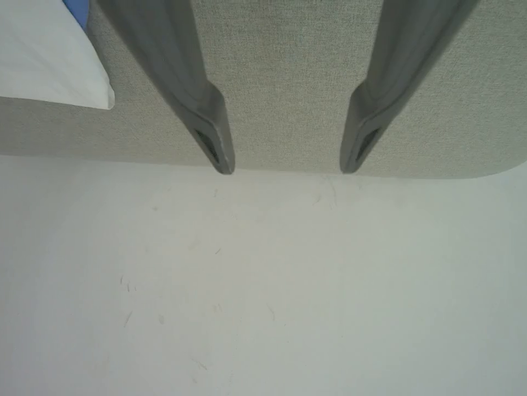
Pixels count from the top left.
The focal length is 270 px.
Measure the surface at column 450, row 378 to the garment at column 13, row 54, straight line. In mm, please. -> 726 millimetres.
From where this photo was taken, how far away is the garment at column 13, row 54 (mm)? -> 253 millimetres.
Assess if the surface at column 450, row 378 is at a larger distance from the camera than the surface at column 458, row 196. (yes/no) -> No.
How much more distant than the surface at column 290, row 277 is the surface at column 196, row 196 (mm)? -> 91 millimetres.
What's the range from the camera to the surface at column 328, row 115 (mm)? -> 313 millimetres.
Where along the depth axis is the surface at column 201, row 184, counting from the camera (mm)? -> 618 millimetres.
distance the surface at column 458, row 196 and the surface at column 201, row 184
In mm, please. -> 571 millimetres.
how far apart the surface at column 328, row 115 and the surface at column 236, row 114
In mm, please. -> 106 millimetres.
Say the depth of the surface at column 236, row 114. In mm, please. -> 309 millimetres.
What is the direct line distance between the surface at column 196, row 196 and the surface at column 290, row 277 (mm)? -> 272 millimetres.
